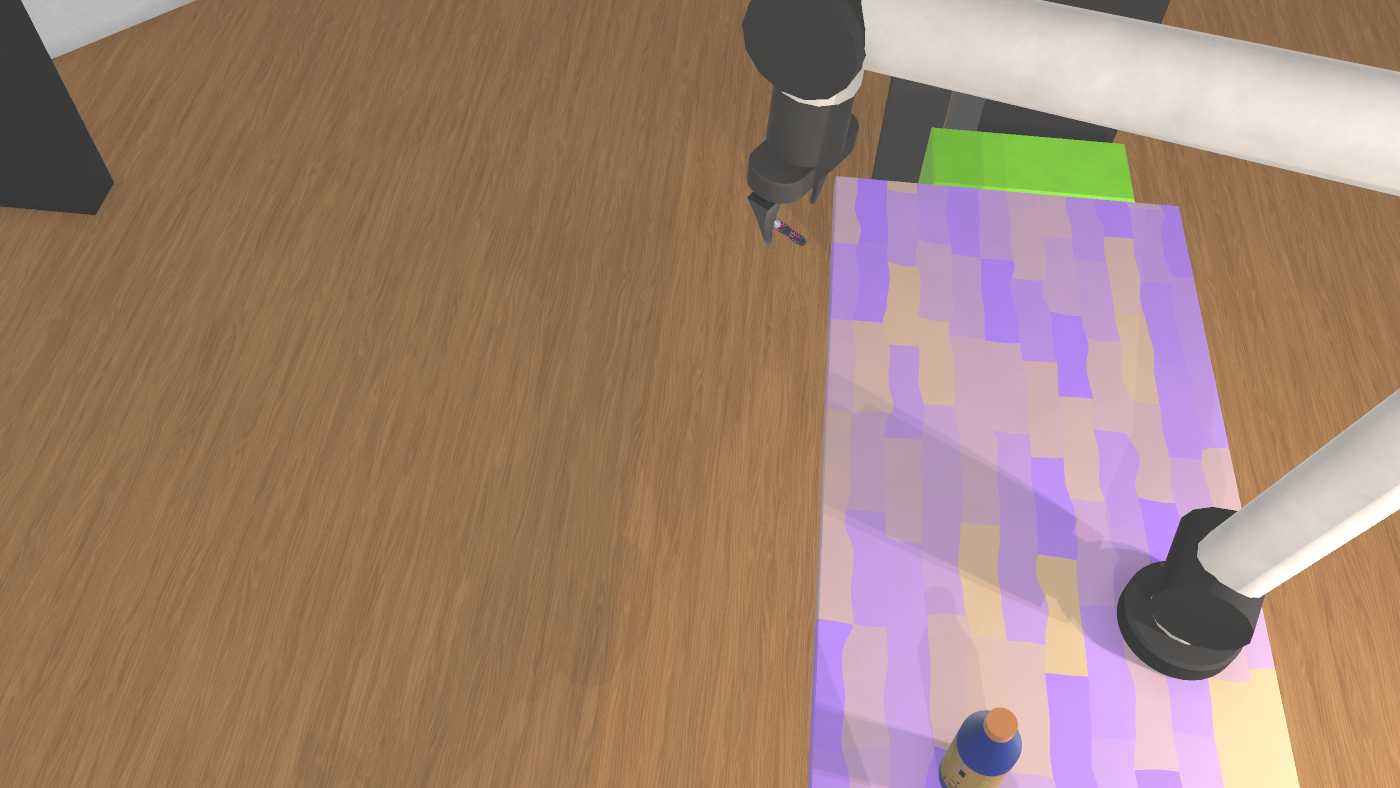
farther from camera: the bottle at pixel (982, 751) or the point at (972, 19)? the bottle at pixel (982, 751)
For the point at (1149, 236) and the pen at pixel (789, 232), whose distance to the camera is larger? the point at (1149, 236)
Which sits closer to the camera, the point at (805, 185) or the point at (1140, 626), in this frame? the point at (805, 185)
